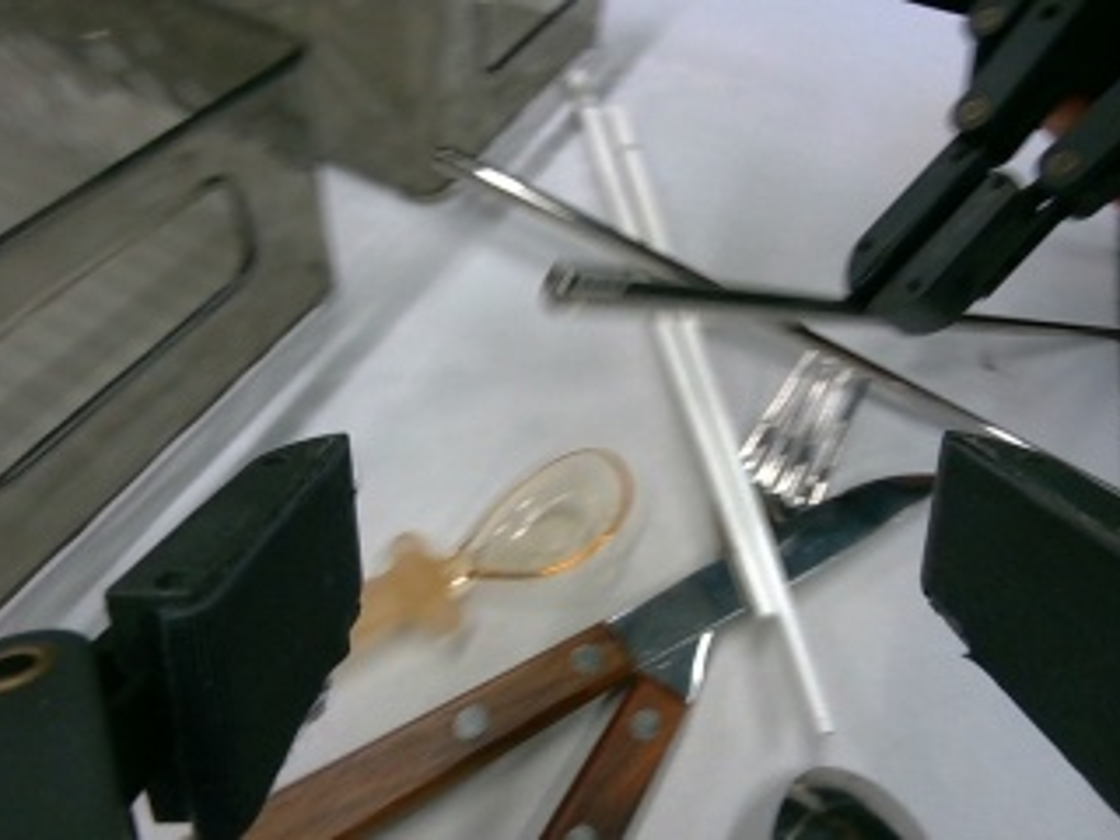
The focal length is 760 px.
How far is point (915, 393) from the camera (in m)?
0.237
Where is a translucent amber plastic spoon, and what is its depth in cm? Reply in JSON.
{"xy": [551, 523], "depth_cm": 19.7}
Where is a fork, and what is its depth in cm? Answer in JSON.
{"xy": [792, 446], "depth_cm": 22.0}
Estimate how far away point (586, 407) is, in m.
0.221
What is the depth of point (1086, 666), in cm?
7.2
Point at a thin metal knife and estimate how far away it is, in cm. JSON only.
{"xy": [376, 782], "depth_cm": 14.7}
